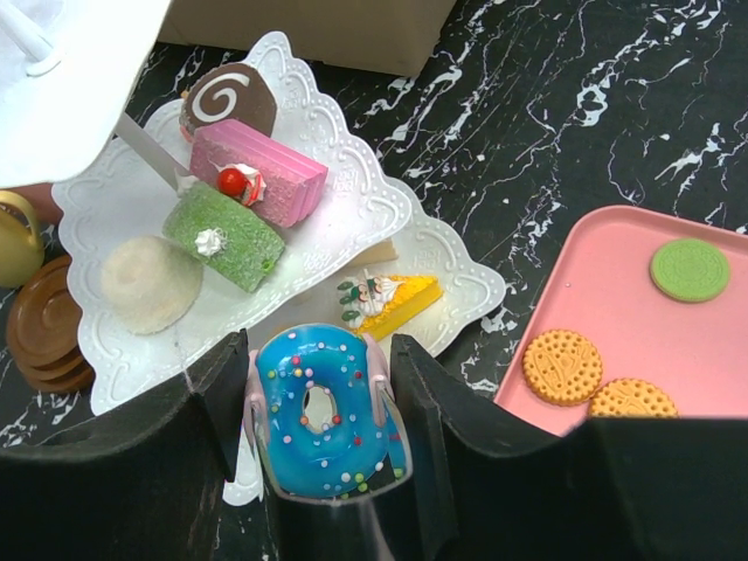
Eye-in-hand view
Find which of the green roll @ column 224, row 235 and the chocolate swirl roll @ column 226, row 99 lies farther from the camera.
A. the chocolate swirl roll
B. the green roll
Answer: A.
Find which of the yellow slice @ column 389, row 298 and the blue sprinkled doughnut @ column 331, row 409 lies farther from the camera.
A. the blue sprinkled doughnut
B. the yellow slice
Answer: B.
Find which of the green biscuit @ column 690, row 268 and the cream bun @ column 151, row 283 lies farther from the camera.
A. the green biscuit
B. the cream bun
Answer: A.
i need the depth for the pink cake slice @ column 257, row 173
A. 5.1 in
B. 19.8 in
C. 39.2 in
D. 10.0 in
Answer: D.
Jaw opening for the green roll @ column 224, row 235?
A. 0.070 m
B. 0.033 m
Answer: B.
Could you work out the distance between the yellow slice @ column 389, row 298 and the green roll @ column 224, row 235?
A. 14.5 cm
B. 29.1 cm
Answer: A.
